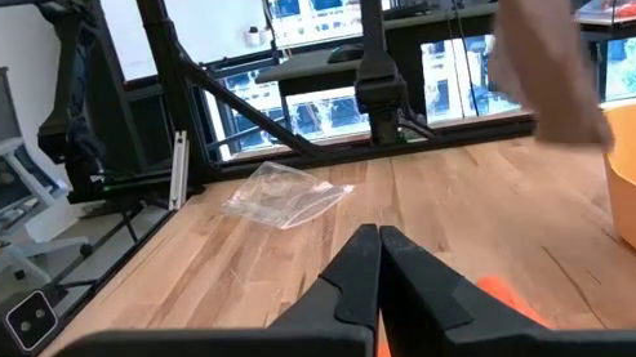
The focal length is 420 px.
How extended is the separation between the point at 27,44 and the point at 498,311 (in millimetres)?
3098

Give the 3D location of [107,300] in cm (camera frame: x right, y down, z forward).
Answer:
(-23.3, 13.6, 47.6)

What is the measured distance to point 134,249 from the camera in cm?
58.9

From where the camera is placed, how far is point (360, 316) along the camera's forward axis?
6.1cm

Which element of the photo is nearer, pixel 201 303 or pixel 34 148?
pixel 201 303

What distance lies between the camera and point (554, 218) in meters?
0.446

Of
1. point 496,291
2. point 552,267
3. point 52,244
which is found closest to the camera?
point 496,291

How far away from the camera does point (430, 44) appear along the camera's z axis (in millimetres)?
999

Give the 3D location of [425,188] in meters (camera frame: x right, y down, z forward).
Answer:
(0.153, 0.014, 0.587)

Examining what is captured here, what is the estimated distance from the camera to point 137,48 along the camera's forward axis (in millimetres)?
2606

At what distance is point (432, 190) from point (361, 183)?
4.73 inches

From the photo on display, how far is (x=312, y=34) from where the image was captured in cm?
317.9

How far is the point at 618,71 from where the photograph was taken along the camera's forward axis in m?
2.776

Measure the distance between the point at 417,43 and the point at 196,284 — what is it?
0.792 meters

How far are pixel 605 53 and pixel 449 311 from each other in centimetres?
306.7

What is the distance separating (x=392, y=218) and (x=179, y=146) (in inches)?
16.91

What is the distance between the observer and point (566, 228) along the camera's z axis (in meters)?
0.422

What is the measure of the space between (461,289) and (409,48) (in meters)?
1.024

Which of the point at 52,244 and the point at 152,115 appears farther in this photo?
the point at 152,115

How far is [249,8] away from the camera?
304.2 cm

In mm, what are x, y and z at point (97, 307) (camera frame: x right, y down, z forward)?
(-239, 140, 466)

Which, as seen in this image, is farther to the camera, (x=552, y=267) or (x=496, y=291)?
(x=552, y=267)

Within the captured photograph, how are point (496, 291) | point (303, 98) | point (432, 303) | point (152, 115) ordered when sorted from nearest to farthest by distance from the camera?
point (432, 303) → point (496, 291) → point (303, 98) → point (152, 115)
